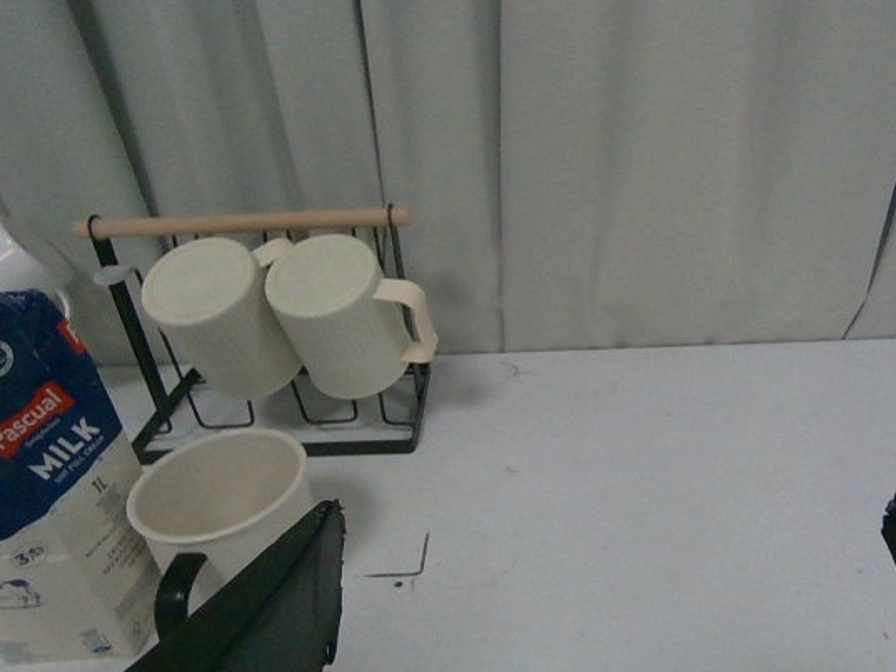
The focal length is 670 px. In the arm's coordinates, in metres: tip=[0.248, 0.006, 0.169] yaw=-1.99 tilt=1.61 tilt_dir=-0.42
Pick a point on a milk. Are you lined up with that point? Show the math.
Milk: pixel (59, 462)
Going straight down, the gripper lands: below the picture
Offset right in the picture ~ -0.242 m
Offset up in the picture ~ 0.178 m
Picture right, in the arm's axes = (cos(yaw), sin(yaw)) = (cos(-1.99), sin(-1.99)) = (-0.407, -0.913)
Picture up, in the arm's axes = (-sin(yaw), cos(yaw)) = (0.913, -0.407)
Move = offset right * picture right + offset up * picture up = -0.242 * (-0.407, -0.913) + 0.178 * (0.913, -0.407) = (0.261, 0.149) m
New position = tip + move = (0.248, 0.006) + (0.261, 0.149) = (0.509, 0.155) m
Distance to move = sqrt(0.261**2 + 0.149**2) = 0.301 m
Lined up (within 0.02 m)? 0.301 >= 0.02, so no
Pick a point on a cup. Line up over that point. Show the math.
Cup: pixel (222, 487)
Going straight down, the gripper lands: below the picture
Offset right in the picture ~ -0.212 m
Offset up in the picture ~ 0.250 m
Picture right, in the arm's axes = (cos(yaw), sin(yaw)) = (cos(-1.99), sin(-1.99)) = (-0.407, -0.913)
Picture up, in the arm's axes = (-sin(yaw), cos(yaw)) = (0.913, -0.407)
Move = offset right * picture right + offset up * picture up = -0.212 * (-0.407, -0.913) + 0.250 * (0.913, -0.407) = (0.315, 0.092) m
New position = tip + move = (0.248, 0.006) + (0.315, 0.092) = (0.563, 0.098) m
Distance to move = sqrt(0.315**2 + 0.092**2) = 0.328 m
Lined up before moving (within 0.02 m)? 0.328 >= 0.02, so no
